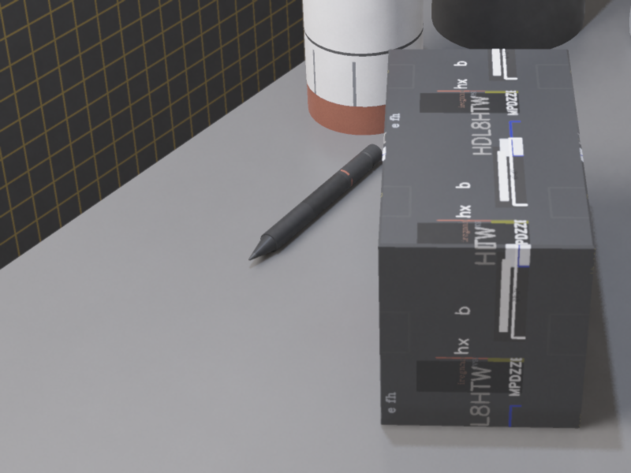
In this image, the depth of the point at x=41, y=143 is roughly 114.6 centimeters.
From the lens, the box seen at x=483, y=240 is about 49.8 centimeters away.
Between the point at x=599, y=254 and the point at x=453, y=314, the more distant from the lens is the point at x=599, y=254.
